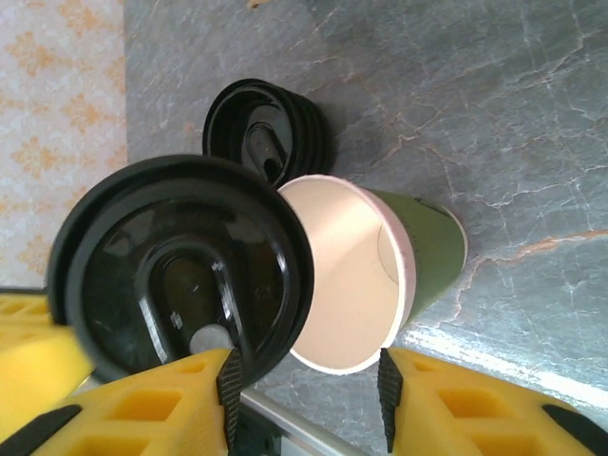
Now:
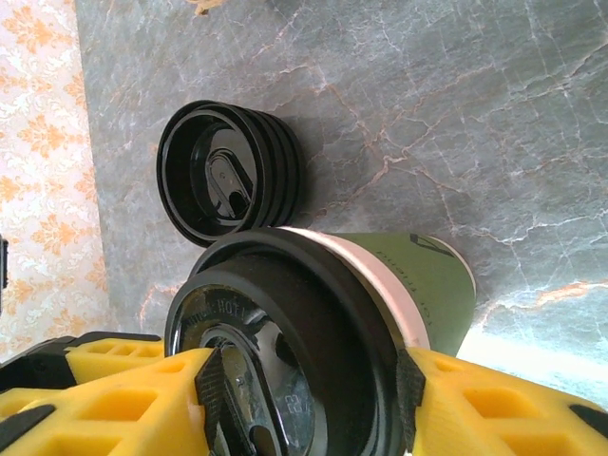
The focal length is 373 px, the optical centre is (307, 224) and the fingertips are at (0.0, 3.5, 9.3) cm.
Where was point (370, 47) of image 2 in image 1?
[393, 44]
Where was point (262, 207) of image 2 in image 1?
[293, 172]
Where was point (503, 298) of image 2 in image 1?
[490, 253]
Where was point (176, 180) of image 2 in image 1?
[217, 148]
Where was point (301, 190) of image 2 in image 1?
[326, 162]
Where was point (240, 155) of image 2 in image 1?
[276, 128]
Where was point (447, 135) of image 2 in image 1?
[453, 118]
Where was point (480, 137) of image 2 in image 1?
[479, 119]
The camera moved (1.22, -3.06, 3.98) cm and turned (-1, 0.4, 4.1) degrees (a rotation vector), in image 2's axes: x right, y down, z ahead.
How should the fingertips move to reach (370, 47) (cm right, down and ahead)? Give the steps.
Same point in image 1: (393, 44)
Lens distortion: small, but there's too little parallax to triangulate reliably
Depth ≈ 21.0 cm
Right of the camera = (x - centre x) * depth / focal length = (370 - 307) * 21.0 / 373 = 3.5 cm
Down from the camera = (y - centre y) * depth / focal length = (47 - 224) * 21.0 / 373 = -10.0 cm
Offset = (right, down, depth) - fingertips = (3.5, -10.0, 21.0) - (0.0, 3.5, 9.3) = (3.5, -13.5, 11.7) cm
Between the fingers? no
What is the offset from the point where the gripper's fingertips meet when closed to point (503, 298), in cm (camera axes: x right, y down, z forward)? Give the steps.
Same point in image 1: (490, 253)
Lens distortion: small
With the camera's turn undone = (490, 253) rotated by (1, -0.4, -4.1) degrees = (488, 233)
Disparity in y = 233 - 298 = -65 px
Pixels from centre = 233 - 224 = 9 px
Depth = (focal length * move down - pixels from centre * move ahead) / disparity = (373 * (-3.06) - 9 * 3.98) / (-65) = (-1141.38 - 35.82) / (-65) = -1177.2 / (-65) = 18.1 cm
Right of the camera = (x - centre x) * depth / focal length = (503 - 307) * 18.1 / 373 = 9.5 cm
Down from the camera = (y - centre y) * depth / focal length = (298 - 224) * 18.1 / 373 = 3.6 cm
Offset = (right, down, depth) - fingertips = (9.5, 3.6, 18.1) - (0.0, 3.5, 9.3) = (9.5, 0.1, 8.8) cm
Between the fingers? no
